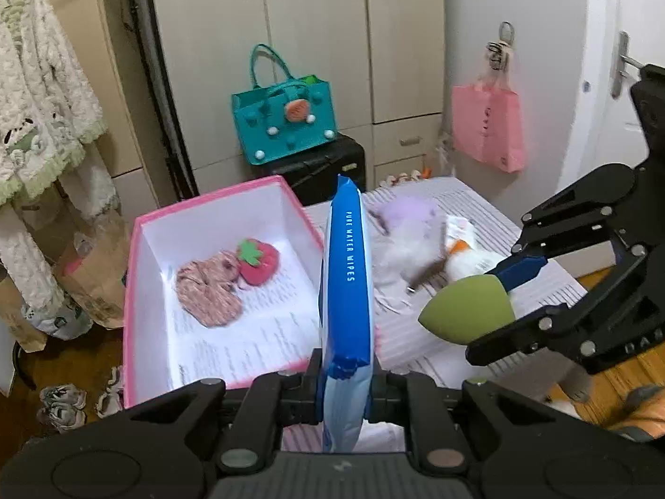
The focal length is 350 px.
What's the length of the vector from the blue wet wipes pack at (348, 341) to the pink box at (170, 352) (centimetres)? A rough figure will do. Around 35 cm.
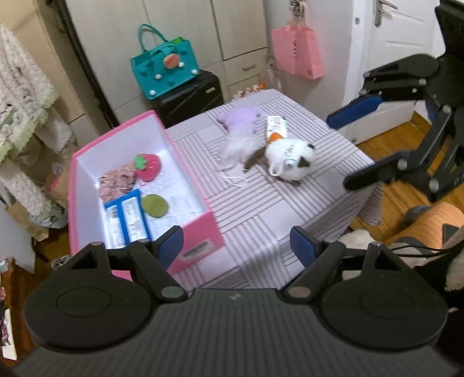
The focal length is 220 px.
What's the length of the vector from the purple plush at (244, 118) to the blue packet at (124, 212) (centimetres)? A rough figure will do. Around 32 cm.
